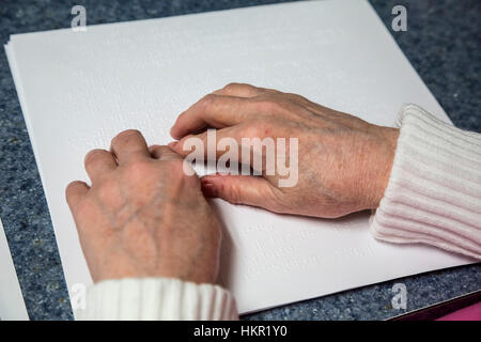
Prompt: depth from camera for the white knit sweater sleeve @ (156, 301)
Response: 0.531m.

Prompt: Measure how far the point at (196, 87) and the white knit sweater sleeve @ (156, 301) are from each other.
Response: 0.236m.

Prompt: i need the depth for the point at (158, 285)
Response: 0.534m.

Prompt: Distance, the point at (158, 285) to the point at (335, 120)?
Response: 0.197m.

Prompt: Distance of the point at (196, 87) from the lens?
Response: 0.709m.

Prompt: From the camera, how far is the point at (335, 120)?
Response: 0.636m.

